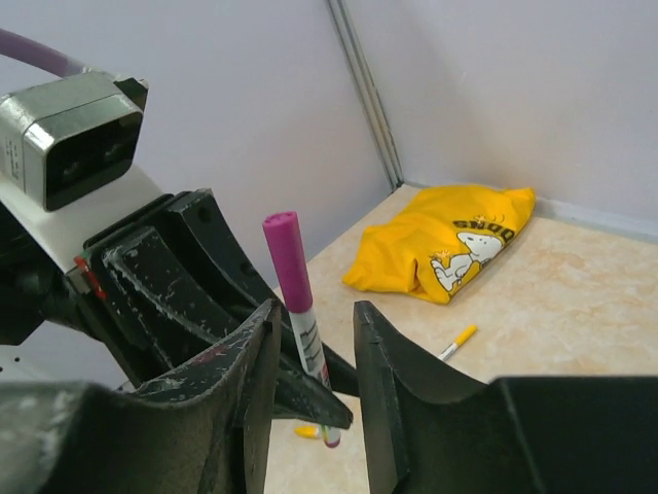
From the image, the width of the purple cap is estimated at 0.4 in.
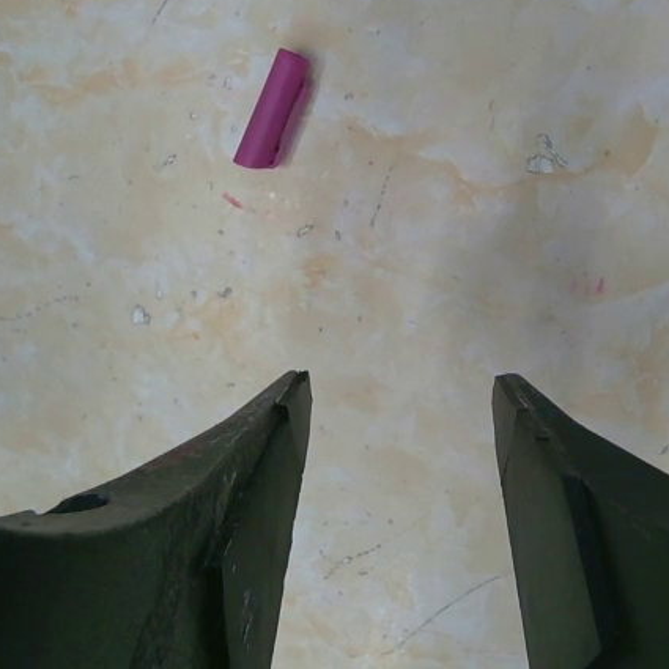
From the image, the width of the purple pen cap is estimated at 0.6 in.
